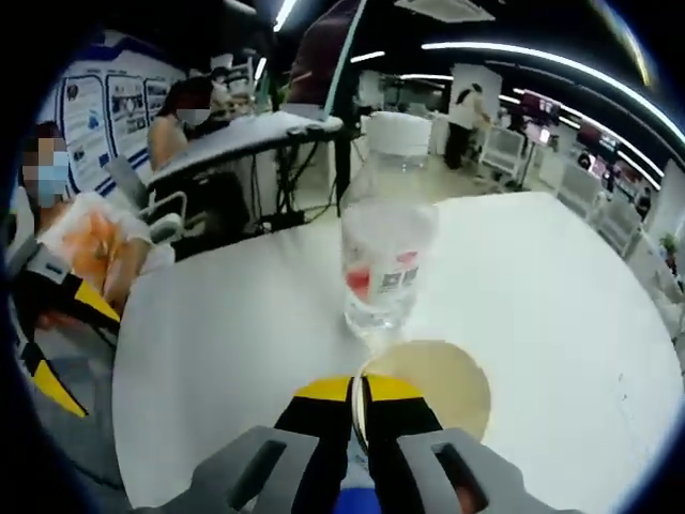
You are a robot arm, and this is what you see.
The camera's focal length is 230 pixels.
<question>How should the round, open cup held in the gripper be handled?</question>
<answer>Gently, without crushing it</answer>
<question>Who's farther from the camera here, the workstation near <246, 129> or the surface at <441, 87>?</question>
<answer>surface at <441, 87></answer>
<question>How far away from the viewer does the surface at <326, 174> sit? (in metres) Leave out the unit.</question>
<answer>1.75</answer>
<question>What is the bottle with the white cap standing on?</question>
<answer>The bottle is standing on the white table.</answer>
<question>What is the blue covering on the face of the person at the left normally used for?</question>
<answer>Covering the nose and mouth to limit the spread of germs</answer>
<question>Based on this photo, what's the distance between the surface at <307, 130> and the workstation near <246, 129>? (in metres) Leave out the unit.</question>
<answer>0.16</answer>
